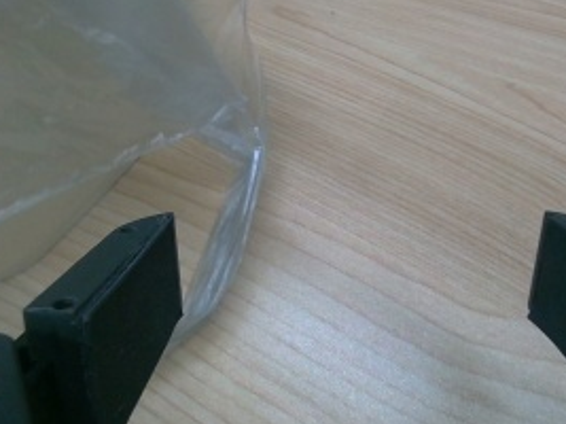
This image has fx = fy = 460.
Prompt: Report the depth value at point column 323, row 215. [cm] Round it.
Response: ~16 centimetres

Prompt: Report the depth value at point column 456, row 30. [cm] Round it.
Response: ~20 centimetres

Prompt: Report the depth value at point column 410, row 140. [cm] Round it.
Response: ~17 centimetres

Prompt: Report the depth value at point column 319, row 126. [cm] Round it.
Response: ~18 centimetres

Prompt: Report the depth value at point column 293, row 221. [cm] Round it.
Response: ~16 centimetres

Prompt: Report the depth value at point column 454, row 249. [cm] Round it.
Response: ~15 centimetres

